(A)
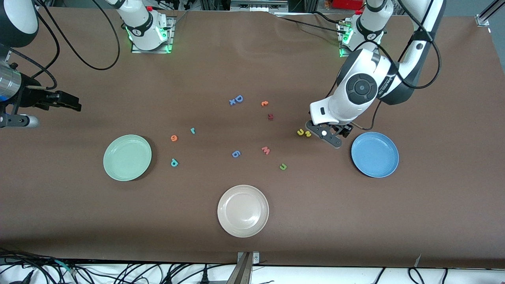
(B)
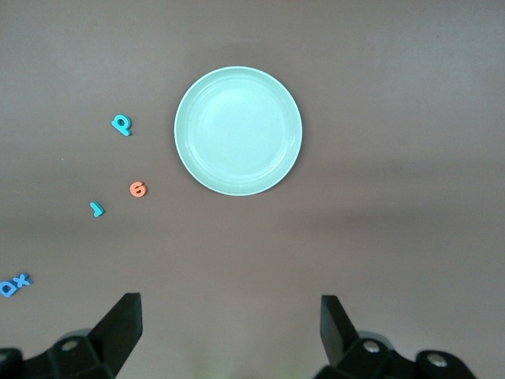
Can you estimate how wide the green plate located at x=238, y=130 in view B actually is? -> I'd put it at 19.9 centimeters.
